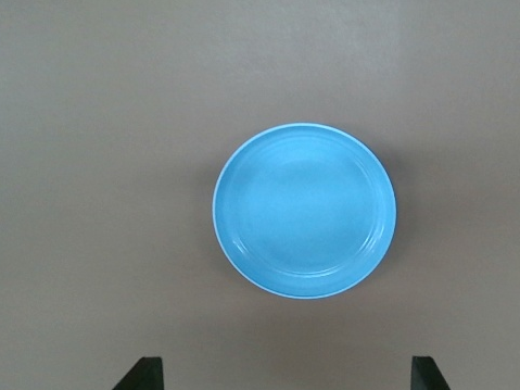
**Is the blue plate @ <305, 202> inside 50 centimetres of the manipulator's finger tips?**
Yes.

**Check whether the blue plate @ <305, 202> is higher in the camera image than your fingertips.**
Yes.

